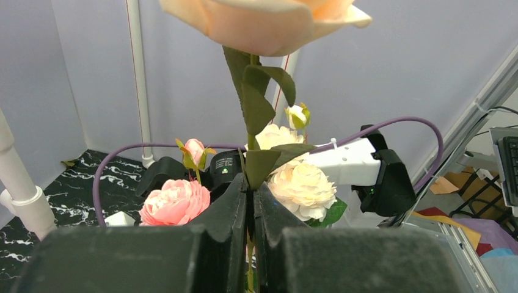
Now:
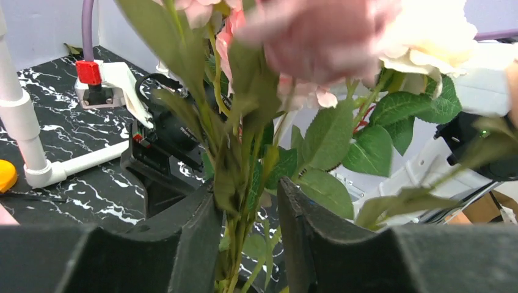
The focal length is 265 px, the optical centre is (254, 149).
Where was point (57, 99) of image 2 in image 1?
[71, 214]
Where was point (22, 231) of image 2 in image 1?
on the gripper
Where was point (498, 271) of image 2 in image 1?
on the gripper
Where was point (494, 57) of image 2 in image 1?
[365, 155]
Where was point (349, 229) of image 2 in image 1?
on the gripper
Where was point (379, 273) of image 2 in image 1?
on the gripper
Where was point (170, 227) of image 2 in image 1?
on the gripper
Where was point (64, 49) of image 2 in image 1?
[62, 165]
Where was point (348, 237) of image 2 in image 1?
on the gripper
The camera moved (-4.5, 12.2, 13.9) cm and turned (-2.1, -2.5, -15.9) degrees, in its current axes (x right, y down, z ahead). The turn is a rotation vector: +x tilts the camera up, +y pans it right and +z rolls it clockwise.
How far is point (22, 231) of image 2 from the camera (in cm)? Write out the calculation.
In image 1: it moves with the camera, so can't triangulate
Depth by eye ≈ 3.3 cm
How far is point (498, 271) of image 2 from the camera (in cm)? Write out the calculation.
In image 1: it moves with the camera, so can't triangulate
Depth by eye ≈ 3.0 cm
